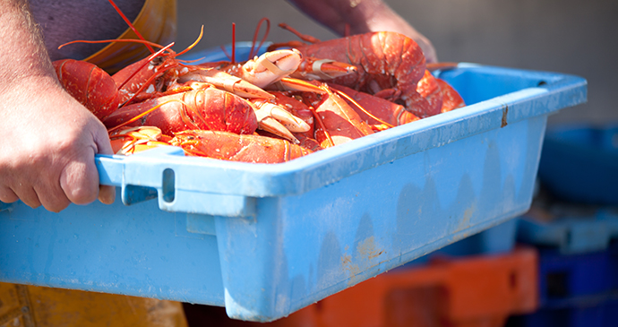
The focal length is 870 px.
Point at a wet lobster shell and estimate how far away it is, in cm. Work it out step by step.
Location: (191, 113)
Edges: (103, 122), (253, 113)
Span in the image = sqrt((253 - 103)**2 + (122 - 113)**2) = 150 px
True span ~ 13.7 cm
Depth = focal length * true span / span in the image = 870 * 13.7 / 150 = 79.5 cm
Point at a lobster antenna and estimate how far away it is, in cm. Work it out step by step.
Location: (113, 40)
Edges: (58, 46), (163, 47)
Span in the image = sqrt((163 - 58)**2 + (47 - 46)**2) = 105 px
True span ~ 10.2 cm
Depth = focal length * true span / span in the image = 870 * 10.2 / 105 = 84.5 cm
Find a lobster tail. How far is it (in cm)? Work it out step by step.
Location: (89, 86)
Edges: (56, 60), (116, 108)
Span in the image = sqrt((116 - 56)**2 + (108 - 60)**2) = 77 px
True span ~ 6.9 cm
Depth = focal length * true span / span in the image = 870 * 6.9 / 77 = 78.0 cm
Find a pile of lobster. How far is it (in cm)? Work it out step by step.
Location: (261, 97)
Edges: (79, 100), (451, 90)
Span in the image = sqrt((451 - 79)**2 + (100 - 90)**2) = 372 px
True span ~ 36.5 cm
Depth = focal length * true span / span in the image = 870 * 36.5 / 372 = 85.4 cm
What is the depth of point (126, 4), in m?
0.954
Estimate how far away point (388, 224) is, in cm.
74.5
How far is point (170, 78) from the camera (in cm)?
89.1
